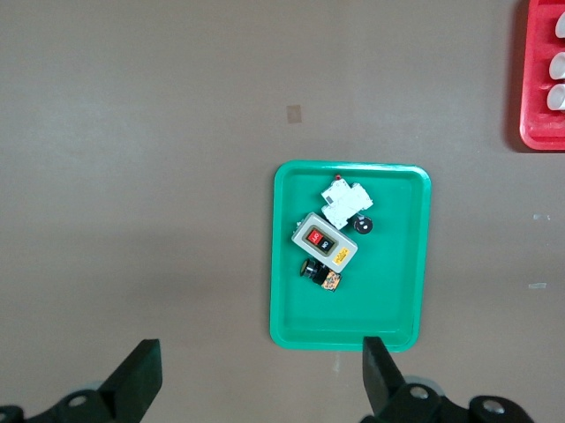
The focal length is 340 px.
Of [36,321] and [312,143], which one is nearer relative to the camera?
[312,143]

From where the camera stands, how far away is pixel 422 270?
589 millimetres

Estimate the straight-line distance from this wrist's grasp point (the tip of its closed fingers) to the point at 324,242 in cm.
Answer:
40.0

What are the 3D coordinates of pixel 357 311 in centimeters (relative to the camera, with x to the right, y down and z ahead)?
(13.1, 17.6, 62.3)

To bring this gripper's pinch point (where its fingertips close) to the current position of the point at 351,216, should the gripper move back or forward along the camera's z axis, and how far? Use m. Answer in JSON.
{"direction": "forward", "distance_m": 0.403}

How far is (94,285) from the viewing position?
0.624 metres

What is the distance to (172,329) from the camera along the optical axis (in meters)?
0.632

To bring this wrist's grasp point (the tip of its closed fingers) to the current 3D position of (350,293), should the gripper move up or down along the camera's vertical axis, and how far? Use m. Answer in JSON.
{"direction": "down", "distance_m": 0.079}

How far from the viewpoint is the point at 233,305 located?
626 mm

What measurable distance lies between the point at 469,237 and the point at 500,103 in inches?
9.33

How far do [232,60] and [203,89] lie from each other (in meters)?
0.069

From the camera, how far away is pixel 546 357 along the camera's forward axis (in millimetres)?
635

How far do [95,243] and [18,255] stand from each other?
0.479ft

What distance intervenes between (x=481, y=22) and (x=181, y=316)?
731 millimetres

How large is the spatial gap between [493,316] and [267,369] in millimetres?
431

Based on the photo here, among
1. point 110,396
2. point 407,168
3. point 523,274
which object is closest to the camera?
point 110,396

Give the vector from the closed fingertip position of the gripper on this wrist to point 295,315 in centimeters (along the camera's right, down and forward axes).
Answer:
(2.9, 12.0, 46.0)

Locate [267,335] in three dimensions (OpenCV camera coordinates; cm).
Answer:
(-3.4, 22.3, 63.3)

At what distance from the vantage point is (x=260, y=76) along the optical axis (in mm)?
579

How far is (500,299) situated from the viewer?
623 millimetres

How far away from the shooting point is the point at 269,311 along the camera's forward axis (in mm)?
626

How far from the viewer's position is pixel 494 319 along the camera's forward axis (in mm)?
627

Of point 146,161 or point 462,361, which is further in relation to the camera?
point 462,361

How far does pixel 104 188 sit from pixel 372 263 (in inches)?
19.45

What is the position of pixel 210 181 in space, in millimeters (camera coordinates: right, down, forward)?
(-131, -59, 600)

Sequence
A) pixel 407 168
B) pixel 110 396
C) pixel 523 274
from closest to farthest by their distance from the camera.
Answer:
pixel 110 396 → pixel 407 168 → pixel 523 274
